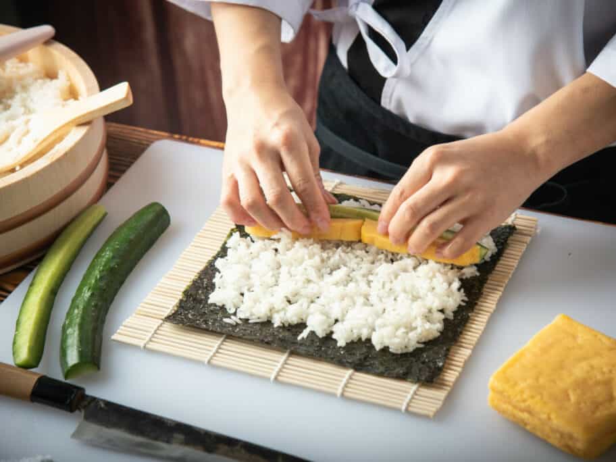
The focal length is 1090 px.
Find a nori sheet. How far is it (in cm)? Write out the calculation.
Pixel: (326, 347)
Opposite edges: (166, 319), (462, 327)
Apparent size = √((462 − 166)² + (327 − 319)²) = 296 px
Physical size ≈ 20.9 cm
Distance from the camera = focal length × physical size ÷ apparent size = 1090 × 20.9 ÷ 296 = 77.0 cm
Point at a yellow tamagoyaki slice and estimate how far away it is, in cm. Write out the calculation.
Pixel: (428, 252)
Opposite edges: (361, 234), (482, 259)
Apparent size = √((482 − 361)² + (259 − 234)²) = 124 px
Physical size ≈ 9.3 cm
Distance from the camera = focal length × physical size ÷ apparent size = 1090 × 9.3 ÷ 124 = 81.8 cm
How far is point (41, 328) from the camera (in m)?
0.781
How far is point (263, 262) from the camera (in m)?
0.815
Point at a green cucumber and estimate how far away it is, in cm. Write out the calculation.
Pixel: (106, 288)
Opposite edges: (63, 375), (154, 202)
Apparent size = √((154 − 63)² + (375 − 202)²) = 195 px
Physical size ≈ 14.5 cm
Distance from the camera = focal length × physical size ÷ apparent size = 1090 × 14.5 ÷ 195 = 81.1 cm
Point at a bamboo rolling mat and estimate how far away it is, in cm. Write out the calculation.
Pixel: (298, 365)
Opposite edges: (122, 323), (482, 330)
Apparent size = √((482 − 122)² + (330 − 323)²) = 360 px
Physical size ≈ 25.5 cm
Distance from the camera = focal length × physical size ÷ apparent size = 1090 × 25.5 ÷ 360 = 77.2 cm
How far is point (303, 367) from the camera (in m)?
0.752
